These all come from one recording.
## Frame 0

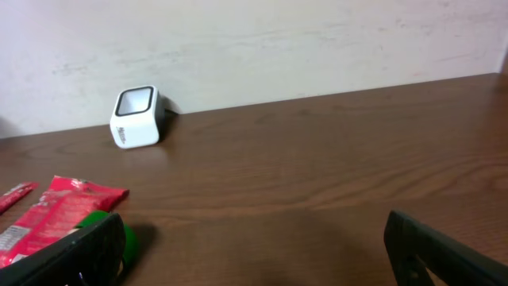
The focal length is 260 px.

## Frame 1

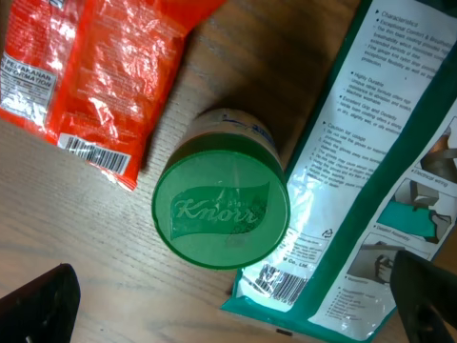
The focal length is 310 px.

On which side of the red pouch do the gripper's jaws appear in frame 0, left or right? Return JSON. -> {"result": "right"}
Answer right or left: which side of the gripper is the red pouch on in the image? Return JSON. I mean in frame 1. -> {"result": "left"}
